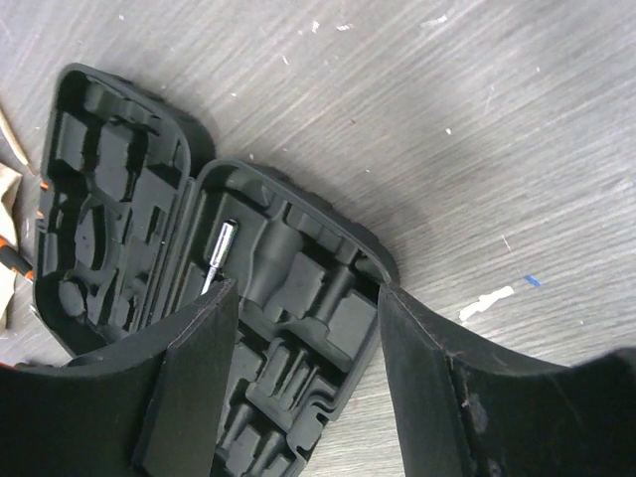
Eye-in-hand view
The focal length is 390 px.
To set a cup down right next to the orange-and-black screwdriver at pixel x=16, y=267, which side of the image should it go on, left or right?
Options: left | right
left
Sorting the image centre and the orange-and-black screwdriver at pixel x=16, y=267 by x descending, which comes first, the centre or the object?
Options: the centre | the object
the centre
